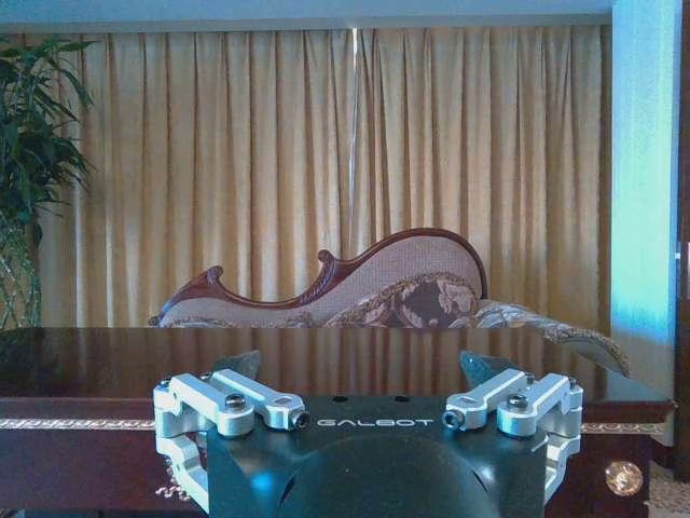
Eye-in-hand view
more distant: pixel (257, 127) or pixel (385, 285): Pixel (257, 127).
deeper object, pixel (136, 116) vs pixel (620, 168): Pixel (136, 116).
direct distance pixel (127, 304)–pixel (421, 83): 8 ft.
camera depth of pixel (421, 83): 9 ft.
